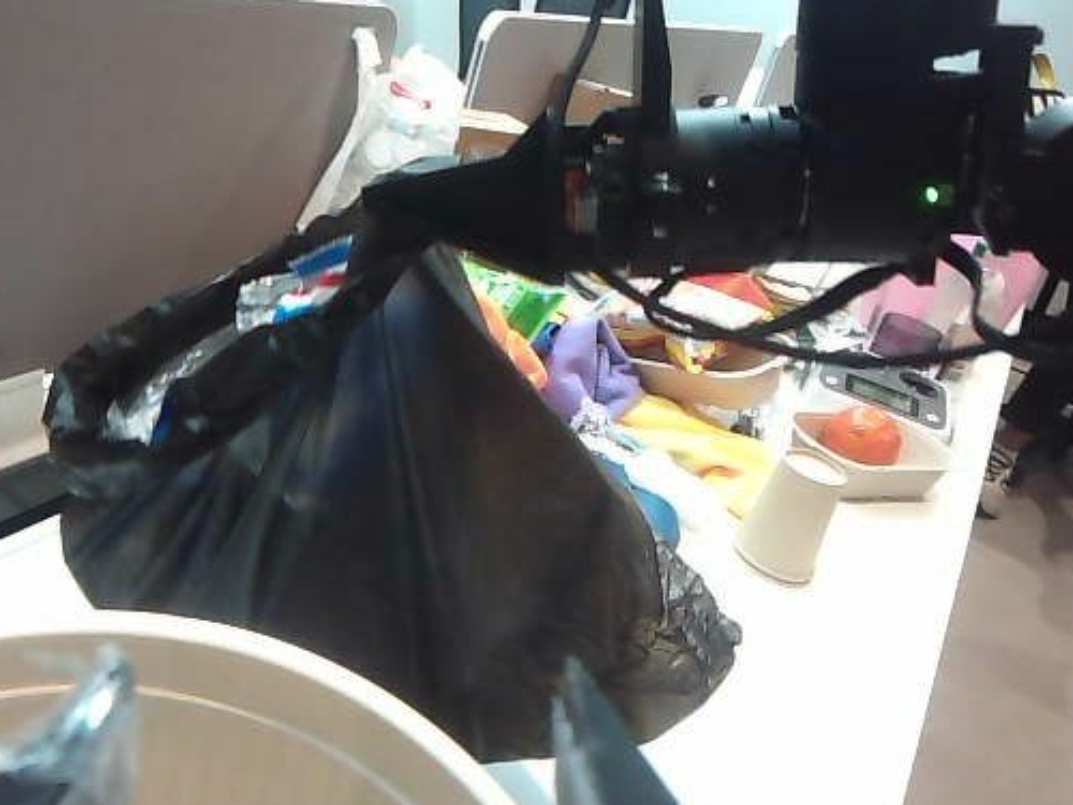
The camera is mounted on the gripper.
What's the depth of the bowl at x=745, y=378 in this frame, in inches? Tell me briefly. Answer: Measured from the camera, the bowl at x=745, y=378 is 38.6 inches away.
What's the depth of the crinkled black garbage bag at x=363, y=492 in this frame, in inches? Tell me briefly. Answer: Along the camera's viewing axis, the crinkled black garbage bag at x=363, y=492 is 15.6 inches out.
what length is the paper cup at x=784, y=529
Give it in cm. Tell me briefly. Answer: The estimate for the length of the paper cup at x=784, y=529 is 11.3 centimetres.
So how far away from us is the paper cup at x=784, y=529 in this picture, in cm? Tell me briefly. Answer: The depth of the paper cup at x=784, y=529 is 84.6 centimetres.
